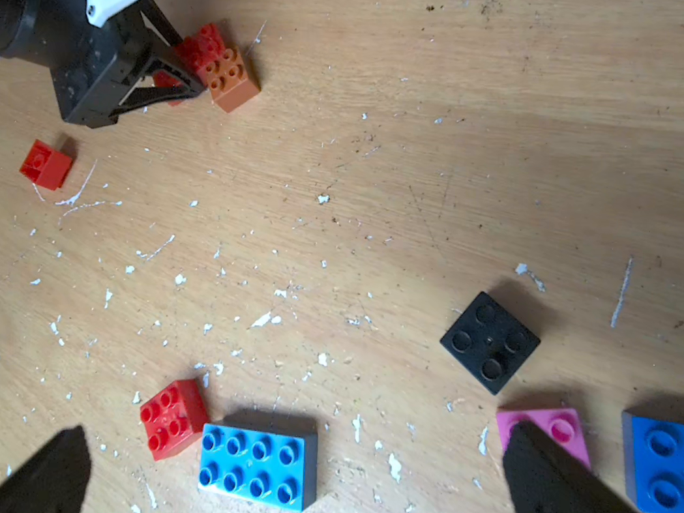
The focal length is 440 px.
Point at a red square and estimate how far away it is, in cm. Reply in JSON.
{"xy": [173, 417], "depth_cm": 26.3}
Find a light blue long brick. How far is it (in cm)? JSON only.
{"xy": [259, 466], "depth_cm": 23.2}
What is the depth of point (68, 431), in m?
0.092
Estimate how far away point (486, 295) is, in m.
0.210
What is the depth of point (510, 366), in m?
0.198
